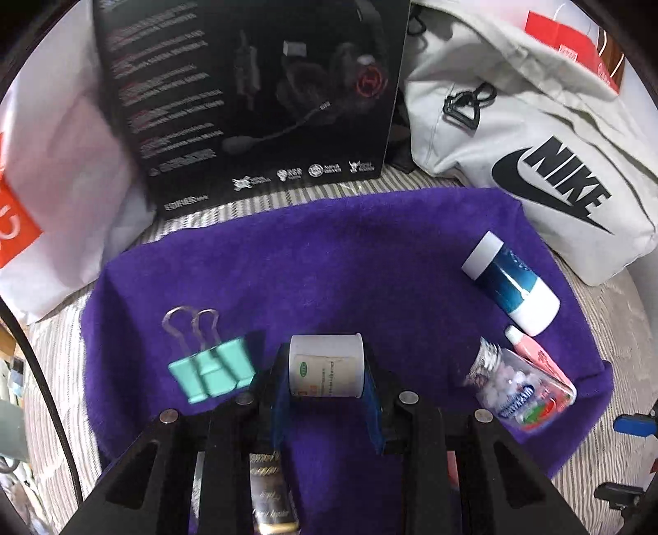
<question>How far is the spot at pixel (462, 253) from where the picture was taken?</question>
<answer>That's 17.1 centimeters.</answer>
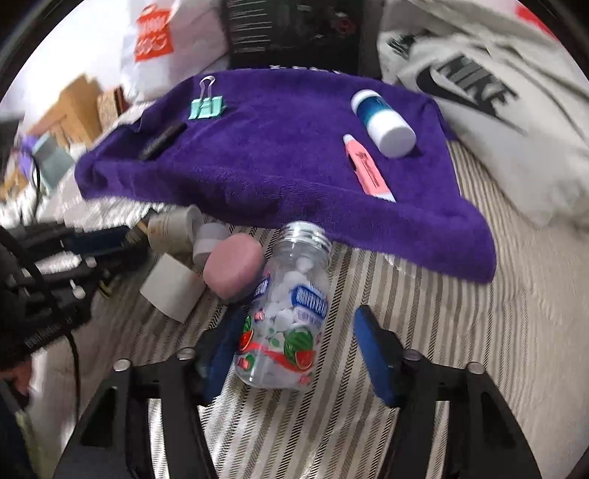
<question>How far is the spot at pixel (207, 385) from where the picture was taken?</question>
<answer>That's 6.1 centimeters.</answer>
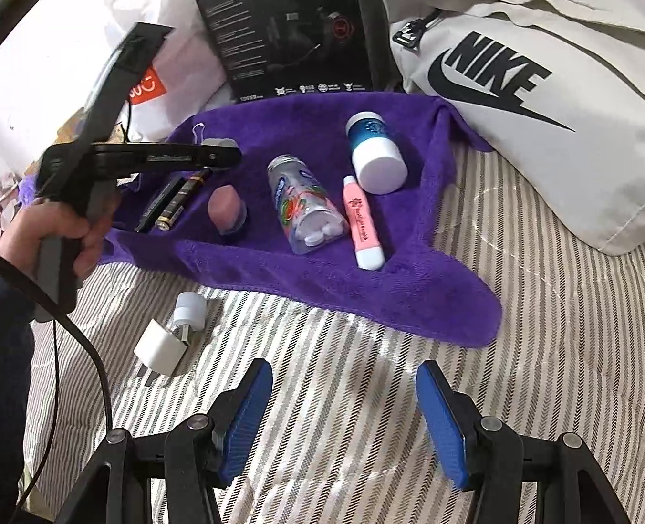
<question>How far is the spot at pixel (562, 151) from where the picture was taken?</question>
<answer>That's 13.2 centimeters.</answer>
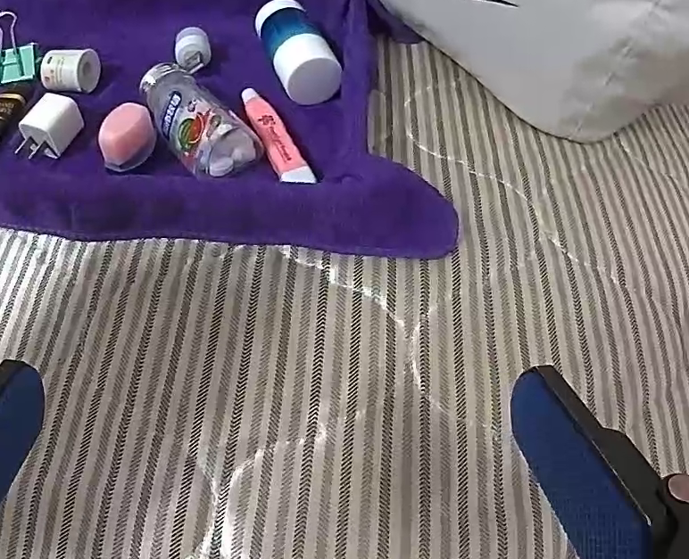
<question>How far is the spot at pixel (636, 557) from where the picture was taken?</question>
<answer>That's 6.7 centimeters.</answer>
